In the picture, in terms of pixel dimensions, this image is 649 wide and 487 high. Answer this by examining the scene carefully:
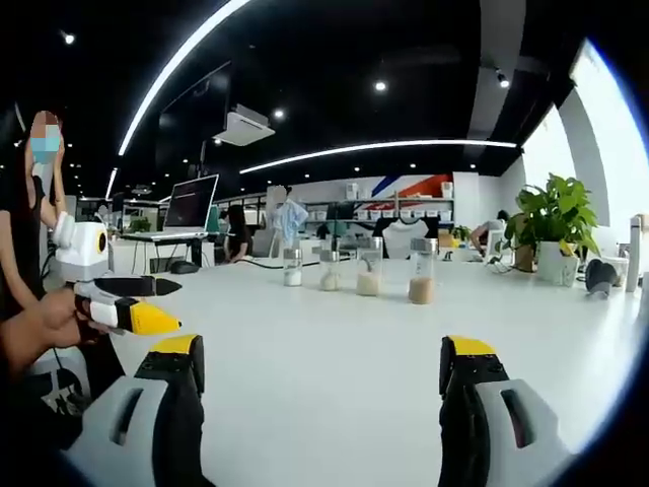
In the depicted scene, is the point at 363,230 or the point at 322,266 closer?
the point at 322,266

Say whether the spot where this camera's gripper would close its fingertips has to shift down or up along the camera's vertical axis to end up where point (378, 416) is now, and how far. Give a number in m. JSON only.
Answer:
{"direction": "down", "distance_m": 0.064}

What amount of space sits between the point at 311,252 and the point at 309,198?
263.8cm

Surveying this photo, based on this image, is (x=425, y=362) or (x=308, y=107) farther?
(x=308, y=107)

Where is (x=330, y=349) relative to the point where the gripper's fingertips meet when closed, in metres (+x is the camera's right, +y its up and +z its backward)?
(-0.003, -0.059, -0.085)

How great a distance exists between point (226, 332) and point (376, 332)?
191mm

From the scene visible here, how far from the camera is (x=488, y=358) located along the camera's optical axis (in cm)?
6.8

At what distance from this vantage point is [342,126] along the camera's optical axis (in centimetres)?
359.5

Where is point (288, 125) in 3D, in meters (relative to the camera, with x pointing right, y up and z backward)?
(-0.633, 2.227, -3.576)

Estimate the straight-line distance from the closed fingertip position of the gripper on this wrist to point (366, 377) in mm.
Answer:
75

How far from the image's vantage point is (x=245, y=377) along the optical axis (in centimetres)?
15.1

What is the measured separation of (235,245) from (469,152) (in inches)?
191.23

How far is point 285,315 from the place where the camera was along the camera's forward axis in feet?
1.034

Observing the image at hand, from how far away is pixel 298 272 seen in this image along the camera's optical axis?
496mm

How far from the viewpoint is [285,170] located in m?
5.803

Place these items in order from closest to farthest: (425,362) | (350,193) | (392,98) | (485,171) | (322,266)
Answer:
(425,362) → (322,266) → (392,98) → (485,171) → (350,193)

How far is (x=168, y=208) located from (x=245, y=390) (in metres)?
1.033

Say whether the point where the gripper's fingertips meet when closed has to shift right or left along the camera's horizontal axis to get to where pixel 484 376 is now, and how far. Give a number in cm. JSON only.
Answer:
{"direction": "right", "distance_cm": 5.6}

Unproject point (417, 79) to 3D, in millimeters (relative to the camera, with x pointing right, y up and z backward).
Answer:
(1250, 2157, -2002)

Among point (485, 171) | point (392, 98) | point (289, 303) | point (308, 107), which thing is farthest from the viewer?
point (485, 171)

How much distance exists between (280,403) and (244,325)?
158 mm

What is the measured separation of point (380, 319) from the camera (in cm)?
29.9

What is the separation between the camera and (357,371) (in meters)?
0.169

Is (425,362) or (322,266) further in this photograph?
(322,266)

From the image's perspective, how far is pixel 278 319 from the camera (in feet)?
0.969

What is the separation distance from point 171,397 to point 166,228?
103.4 cm

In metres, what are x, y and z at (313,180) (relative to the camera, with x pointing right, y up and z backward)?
(-0.249, 1.896, -6.217)
